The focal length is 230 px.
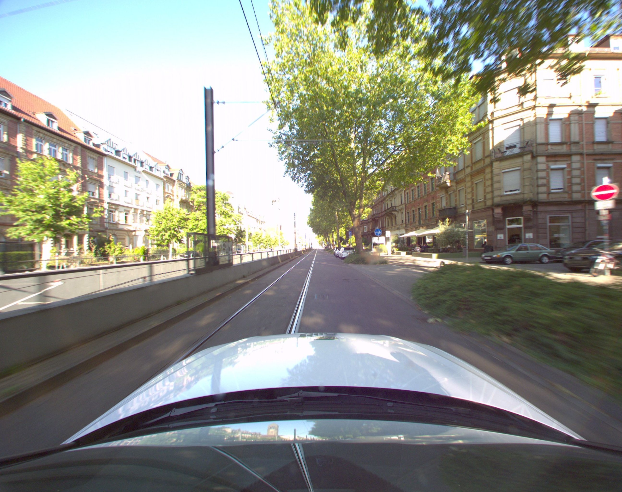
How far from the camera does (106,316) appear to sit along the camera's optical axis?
3900 mm

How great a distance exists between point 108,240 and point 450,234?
42118mm

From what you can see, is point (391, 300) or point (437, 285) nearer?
point (437, 285)

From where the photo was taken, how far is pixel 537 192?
62.8 ft

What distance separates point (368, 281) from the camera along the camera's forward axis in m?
9.94

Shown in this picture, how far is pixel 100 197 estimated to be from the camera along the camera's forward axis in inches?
1282

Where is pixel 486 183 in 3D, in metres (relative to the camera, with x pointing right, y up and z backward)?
(16.18, 5.71, -22.06)

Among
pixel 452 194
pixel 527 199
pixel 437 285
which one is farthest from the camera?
pixel 452 194

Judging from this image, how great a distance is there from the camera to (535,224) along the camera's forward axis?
1926cm

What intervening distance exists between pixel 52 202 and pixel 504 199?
35556mm

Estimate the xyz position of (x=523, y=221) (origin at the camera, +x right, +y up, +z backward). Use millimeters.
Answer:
(17816, 1981, -19866)

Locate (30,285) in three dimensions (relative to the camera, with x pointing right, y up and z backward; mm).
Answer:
(-11334, -1589, -9258)

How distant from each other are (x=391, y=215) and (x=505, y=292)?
1903 inches

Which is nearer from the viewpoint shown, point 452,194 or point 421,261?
point 421,261

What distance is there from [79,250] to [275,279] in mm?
31086

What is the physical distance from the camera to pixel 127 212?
37.4 m

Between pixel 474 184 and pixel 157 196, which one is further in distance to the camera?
pixel 157 196

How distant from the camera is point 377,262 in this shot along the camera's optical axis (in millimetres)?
17840

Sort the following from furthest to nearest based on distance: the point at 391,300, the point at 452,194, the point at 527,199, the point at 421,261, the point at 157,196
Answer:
the point at 157,196, the point at 452,194, the point at 527,199, the point at 421,261, the point at 391,300

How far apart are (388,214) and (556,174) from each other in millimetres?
32020

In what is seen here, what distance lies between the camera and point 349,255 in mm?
22754

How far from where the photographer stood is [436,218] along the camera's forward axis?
31114 millimetres

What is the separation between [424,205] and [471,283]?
1327 inches
